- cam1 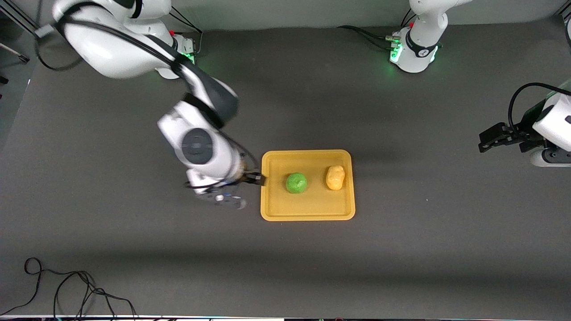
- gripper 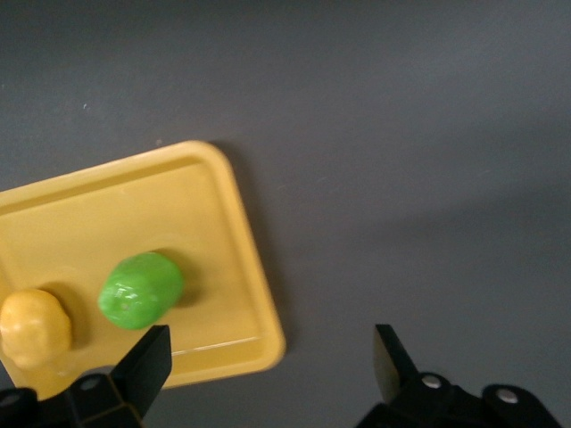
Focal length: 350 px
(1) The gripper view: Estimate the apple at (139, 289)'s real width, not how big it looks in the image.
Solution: 7.9 centimeters
